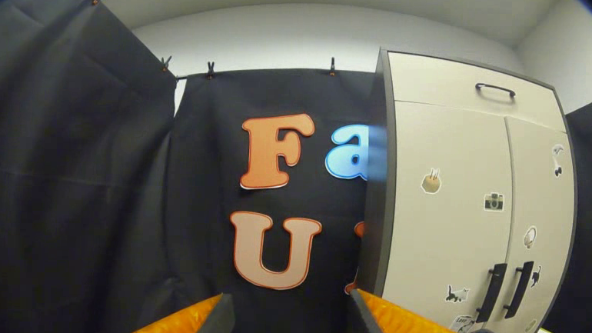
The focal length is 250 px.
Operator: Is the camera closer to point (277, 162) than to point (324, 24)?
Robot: Yep.
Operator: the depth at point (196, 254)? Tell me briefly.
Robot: Its depth is about 843 millimetres.
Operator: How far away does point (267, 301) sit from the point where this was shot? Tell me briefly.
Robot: Maybe 790 millimetres.
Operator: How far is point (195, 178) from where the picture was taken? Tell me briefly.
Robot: 934 millimetres from the camera.
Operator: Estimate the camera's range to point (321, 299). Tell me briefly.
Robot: It's about 781 millimetres away.
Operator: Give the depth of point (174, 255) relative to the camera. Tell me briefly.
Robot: It's 824 millimetres away.
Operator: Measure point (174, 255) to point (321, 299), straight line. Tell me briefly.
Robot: Roughly 605 millimetres in a straight line.
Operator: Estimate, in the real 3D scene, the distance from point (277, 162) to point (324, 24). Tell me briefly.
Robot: That's roughly 1080 millimetres.
